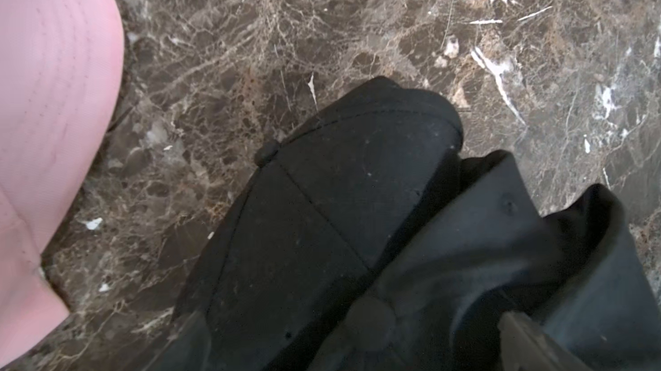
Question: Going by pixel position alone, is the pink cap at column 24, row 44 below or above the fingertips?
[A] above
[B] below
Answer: A

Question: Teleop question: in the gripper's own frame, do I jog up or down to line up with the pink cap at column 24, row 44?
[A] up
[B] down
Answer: A

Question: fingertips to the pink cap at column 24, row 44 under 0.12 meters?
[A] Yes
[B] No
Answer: B

